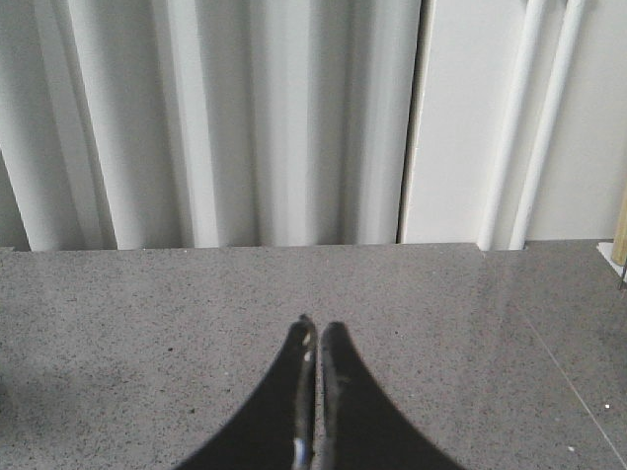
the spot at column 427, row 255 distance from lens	0.708m.
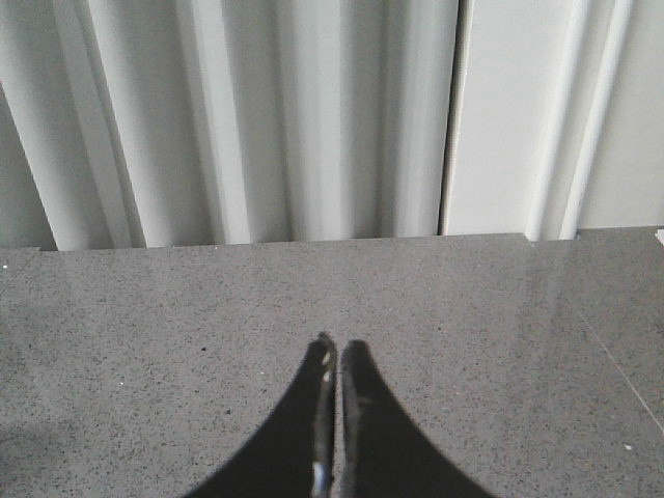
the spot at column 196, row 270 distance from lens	0.669m.
